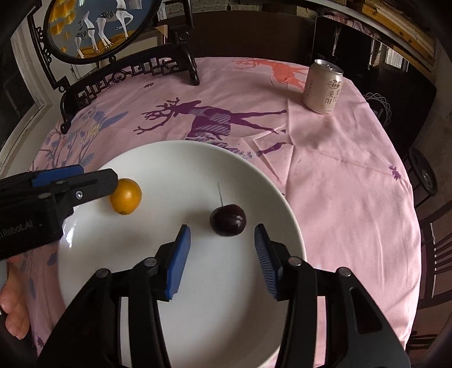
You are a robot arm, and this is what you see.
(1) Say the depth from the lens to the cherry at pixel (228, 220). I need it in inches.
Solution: Somewhere near 5.5 inches.
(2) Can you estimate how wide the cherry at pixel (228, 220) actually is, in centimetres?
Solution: roughly 3.1 centimetres
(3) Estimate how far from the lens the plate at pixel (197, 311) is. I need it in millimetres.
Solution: Close to 122 millimetres.
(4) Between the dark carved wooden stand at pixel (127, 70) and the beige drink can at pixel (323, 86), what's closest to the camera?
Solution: The closer one is the beige drink can.
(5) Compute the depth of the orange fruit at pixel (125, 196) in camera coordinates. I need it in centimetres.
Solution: 14.4 centimetres.
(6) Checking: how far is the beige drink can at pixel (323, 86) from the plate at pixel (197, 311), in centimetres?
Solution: Somewhere around 33.7 centimetres.
